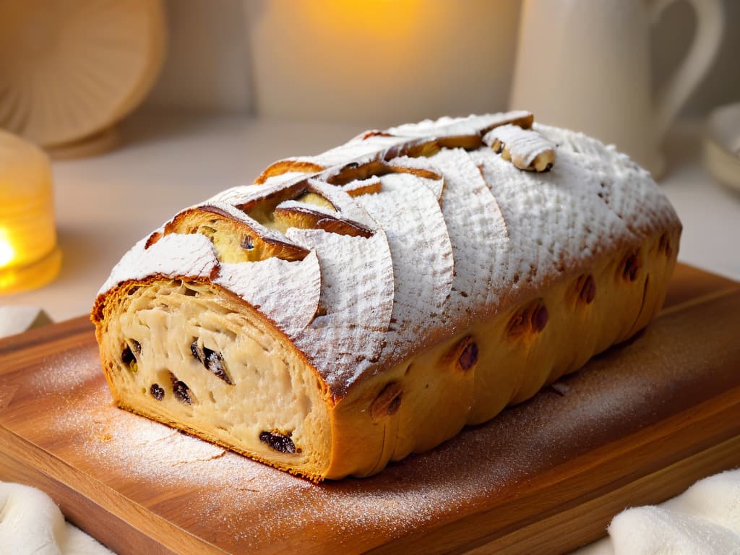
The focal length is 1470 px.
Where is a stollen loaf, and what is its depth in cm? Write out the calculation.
Position in the image: (384, 288)
Endpoints: (104, 368), (673, 213)
Size in pixels = √((673 − 104)² + (368 − 213)²) = 590 px
Real size ≈ 23.0 cm
Depth = focal length × real size / size in pixels = 1470 × 23.0 / 590 = 57.3 cm
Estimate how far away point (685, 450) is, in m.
0.576
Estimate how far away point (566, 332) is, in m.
0.610
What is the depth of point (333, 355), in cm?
52.7
